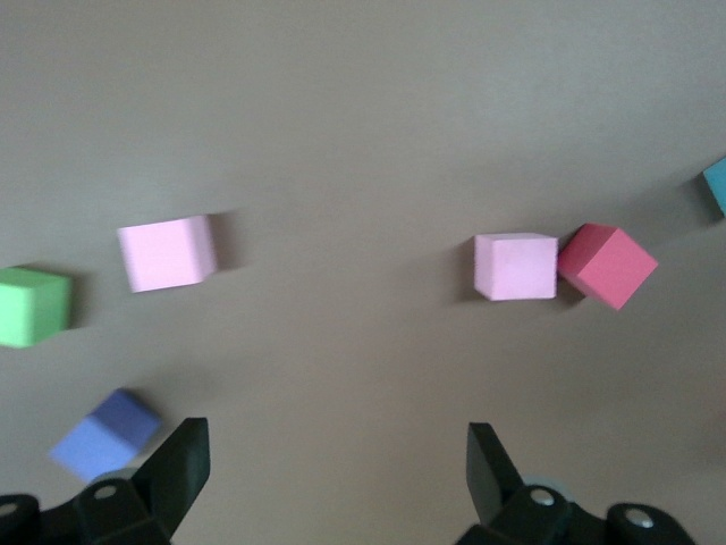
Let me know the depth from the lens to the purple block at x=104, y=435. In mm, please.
435
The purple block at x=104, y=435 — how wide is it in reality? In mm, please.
61
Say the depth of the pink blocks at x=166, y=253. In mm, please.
400
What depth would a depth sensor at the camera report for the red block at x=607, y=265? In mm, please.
433
